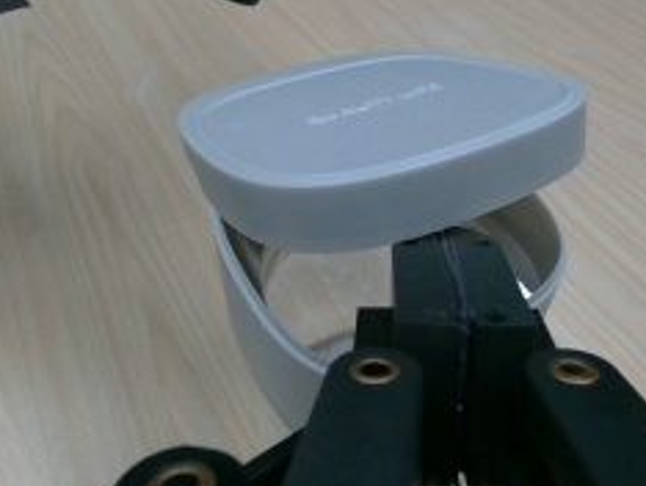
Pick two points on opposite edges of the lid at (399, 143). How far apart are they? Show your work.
Physical size ~ 7.0 cm
Edges: (202, 183), (584, 107)
Size in the image = sqrt((584 - 202)**2 + (183 - 107)**2) = 389 px
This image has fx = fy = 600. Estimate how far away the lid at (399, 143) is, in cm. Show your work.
Distance = focal length * physical size / size in the image = 600 * 7.0 / 389 = 10.8 cm
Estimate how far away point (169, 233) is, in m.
0.267
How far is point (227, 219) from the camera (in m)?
0.110
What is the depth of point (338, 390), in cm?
6.8
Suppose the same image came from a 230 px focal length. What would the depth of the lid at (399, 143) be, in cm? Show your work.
Distance = focal length * physical size / size in the image = 230 * 7.0 / 389 = 4.1 cm
